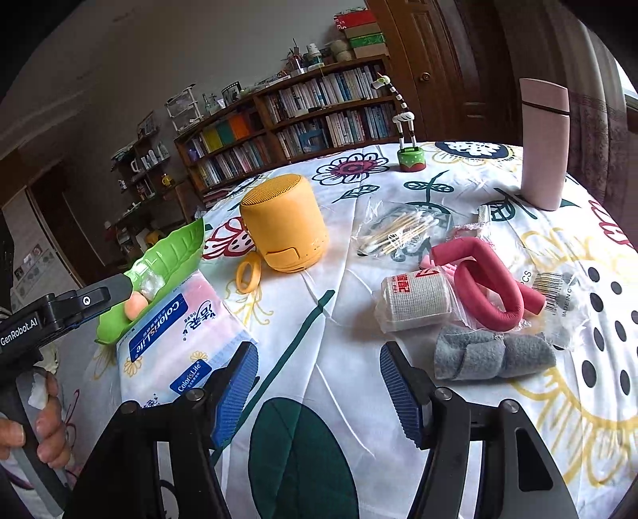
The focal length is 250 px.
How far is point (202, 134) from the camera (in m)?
1.464
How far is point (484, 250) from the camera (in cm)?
13.7
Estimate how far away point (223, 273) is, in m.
0.288
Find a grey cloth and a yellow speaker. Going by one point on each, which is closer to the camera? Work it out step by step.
Grey cloth: pixel (466, 353), depth ≈ 11.2 cm
Yellow speaker: pixel (280, 211), depth ≈ 19.6 cm
Compare the depths: 11.2 < 19.6
Closer: grey cloth
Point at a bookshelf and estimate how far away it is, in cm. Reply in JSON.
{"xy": [326, 110], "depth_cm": 117.2}
